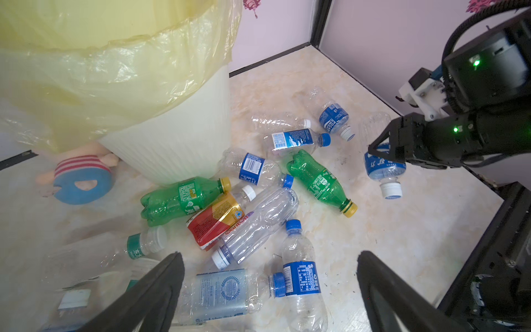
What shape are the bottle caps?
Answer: round, like short cylinders
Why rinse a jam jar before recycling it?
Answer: Rinsing removes leftover food that could smell or dirty other recycling.
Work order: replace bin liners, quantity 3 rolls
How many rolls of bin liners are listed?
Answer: 3 rolls
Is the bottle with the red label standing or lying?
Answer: It is lying on its side.
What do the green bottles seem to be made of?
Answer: clear green plastic
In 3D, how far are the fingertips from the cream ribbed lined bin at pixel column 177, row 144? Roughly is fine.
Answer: 24 cm
